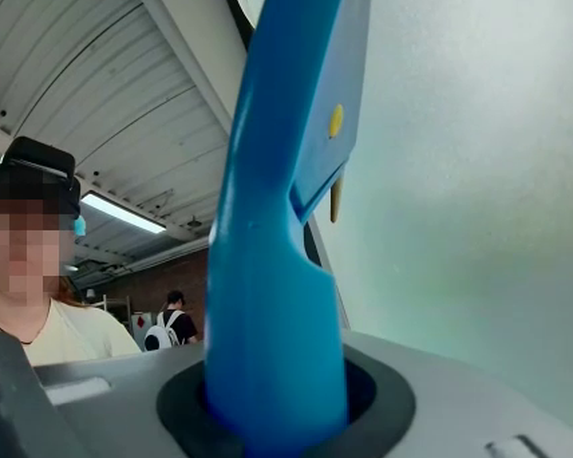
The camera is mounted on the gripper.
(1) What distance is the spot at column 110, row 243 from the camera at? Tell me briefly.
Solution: I'd estimate 10 feet.
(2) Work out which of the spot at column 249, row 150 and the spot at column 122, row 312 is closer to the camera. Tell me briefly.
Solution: The spot at column 249, row 150, it seems.
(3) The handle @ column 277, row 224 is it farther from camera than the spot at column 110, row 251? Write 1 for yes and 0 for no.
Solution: 0
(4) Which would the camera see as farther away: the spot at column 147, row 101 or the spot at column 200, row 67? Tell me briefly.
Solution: It would be the spot at column 147, row 101.
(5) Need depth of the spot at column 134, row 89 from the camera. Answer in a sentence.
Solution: The camera is 4 feet from the spot at column 134, row 89.
